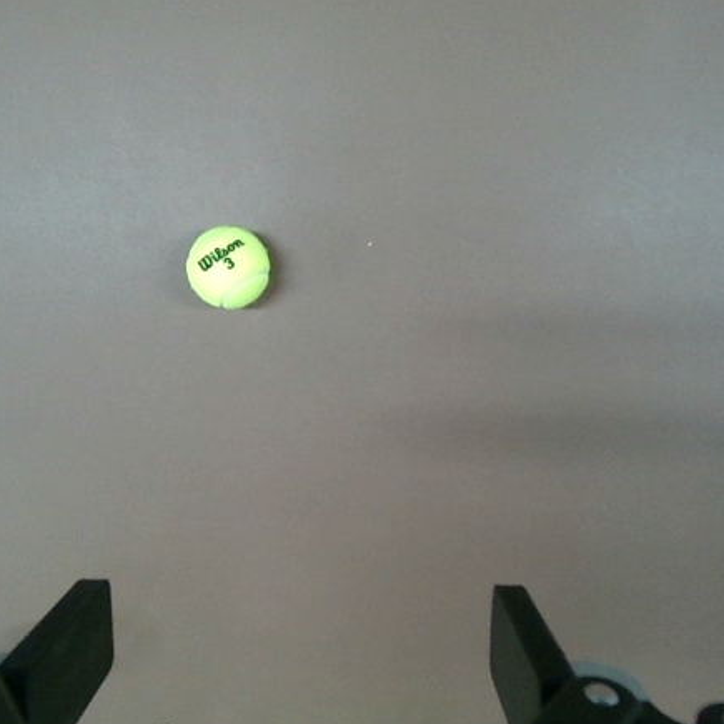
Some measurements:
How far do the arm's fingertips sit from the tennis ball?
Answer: 39 cm.
